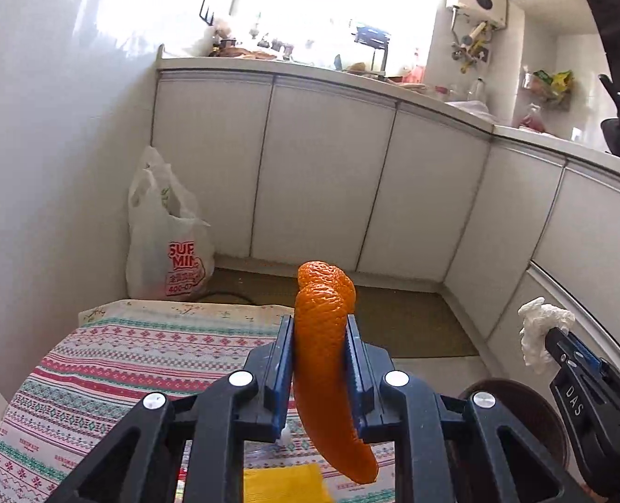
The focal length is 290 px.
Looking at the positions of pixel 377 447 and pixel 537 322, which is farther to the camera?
pixel 377 447

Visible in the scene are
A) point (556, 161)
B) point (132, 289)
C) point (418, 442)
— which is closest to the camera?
point (418, 442)

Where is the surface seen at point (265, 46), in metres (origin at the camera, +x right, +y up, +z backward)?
(-0.233, 1.041, -1.165)

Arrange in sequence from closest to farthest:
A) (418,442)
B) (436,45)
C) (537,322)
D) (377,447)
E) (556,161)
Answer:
(418,442) < (537,322) < (377,447) < (556,161) < (436,45)

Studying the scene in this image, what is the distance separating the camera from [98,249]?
61.9 cm

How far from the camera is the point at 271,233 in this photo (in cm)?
99.1

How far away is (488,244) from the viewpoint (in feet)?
2.80

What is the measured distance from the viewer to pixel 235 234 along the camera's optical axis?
98.3 centimetres

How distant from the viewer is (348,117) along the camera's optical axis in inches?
32.35

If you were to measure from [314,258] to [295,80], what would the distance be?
622 mm

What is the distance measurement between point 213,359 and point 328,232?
679 mm

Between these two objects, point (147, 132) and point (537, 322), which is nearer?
point (537, 322)

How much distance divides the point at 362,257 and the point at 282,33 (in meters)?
1.19

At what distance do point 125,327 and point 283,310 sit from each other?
302 mm

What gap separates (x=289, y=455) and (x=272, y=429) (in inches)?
11.61

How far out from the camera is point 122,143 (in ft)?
2.10

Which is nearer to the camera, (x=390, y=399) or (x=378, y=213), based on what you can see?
(x=390, y=399)

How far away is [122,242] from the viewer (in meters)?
0.74

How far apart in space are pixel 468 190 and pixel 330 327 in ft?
3.46

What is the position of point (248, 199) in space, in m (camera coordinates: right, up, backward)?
(-0.203, 0.174, -0.926)

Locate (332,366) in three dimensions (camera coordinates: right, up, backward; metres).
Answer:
(0.008, -0.042, -0.099)

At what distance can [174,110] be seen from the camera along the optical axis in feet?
2.53

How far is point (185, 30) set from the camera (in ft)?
2.50
